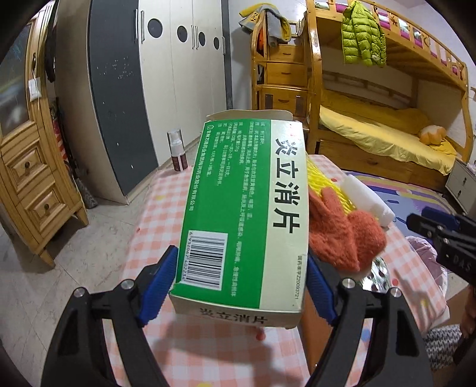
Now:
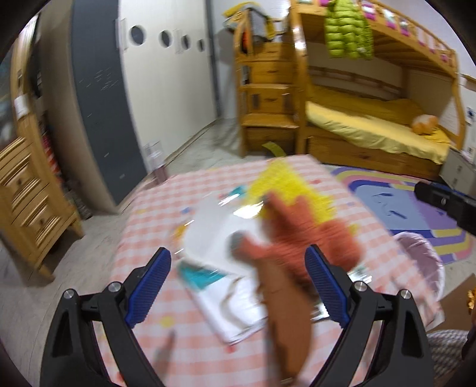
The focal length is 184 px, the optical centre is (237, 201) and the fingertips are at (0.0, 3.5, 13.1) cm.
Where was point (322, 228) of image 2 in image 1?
[349, 217]
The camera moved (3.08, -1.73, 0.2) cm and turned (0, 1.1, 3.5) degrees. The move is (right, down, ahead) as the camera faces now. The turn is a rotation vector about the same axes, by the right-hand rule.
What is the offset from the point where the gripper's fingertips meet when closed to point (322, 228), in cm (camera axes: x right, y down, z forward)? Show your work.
Match in image 1: (349, 217)
Lens distortion: too large to triangulate
Depth by eye ≈ 18.0 cm
Right of the camera ≈ 9.1 cm
Down from the camera ≈ 2.9 cm
Offset = (right, down, depth) − fingertips = (9.1, 2.9, 18.0) − (0.0, 3.5, 13.1) = (9.1, -0.6, 4.9) cm
Between the fingers? no
